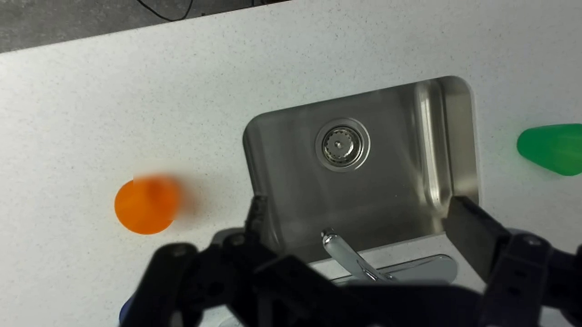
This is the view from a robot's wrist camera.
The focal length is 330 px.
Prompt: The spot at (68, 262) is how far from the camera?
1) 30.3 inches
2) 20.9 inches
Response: 2

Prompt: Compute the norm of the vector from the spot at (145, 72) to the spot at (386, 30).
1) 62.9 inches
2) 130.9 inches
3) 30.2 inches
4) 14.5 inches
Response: 4

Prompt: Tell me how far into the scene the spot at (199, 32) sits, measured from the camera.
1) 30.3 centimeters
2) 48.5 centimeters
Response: 2

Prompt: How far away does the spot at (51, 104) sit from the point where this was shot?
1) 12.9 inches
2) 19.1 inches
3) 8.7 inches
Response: 2

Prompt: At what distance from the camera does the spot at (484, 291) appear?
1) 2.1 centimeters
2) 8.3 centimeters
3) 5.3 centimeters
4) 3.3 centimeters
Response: 2

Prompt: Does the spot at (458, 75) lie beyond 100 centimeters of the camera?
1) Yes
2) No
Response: 2

